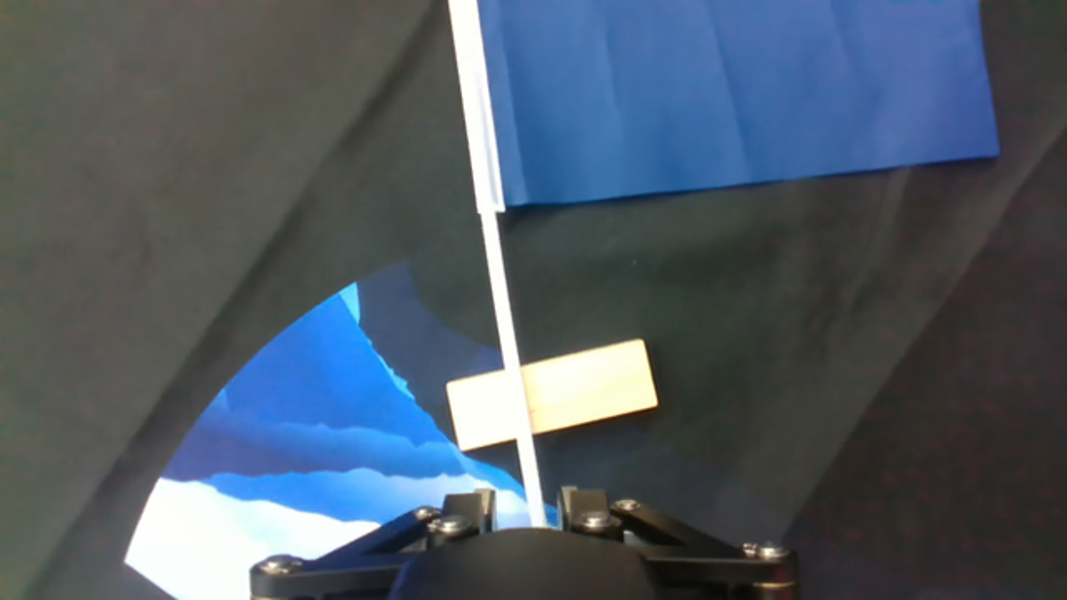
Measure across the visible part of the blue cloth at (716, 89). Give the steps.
Real span ≈ 19.3 cm
Endpoints: (493, 103), (986, 74)
Apparent span = √((986 - 493)² + (103 - 74)²) = 494 px
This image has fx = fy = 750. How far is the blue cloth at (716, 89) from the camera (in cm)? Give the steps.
Distance from the camera = focal length · real span / apparent span = 750 · 19.3 / 494 = 29.3 cm
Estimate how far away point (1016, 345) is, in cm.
29.1
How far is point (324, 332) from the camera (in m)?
0.284
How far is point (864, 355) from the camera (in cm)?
29.0
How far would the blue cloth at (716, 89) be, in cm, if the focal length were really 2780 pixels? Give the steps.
Distance from the camera = focal length · real span / apparent span = 2780 · 19.3 / 494 = 108.6 cm
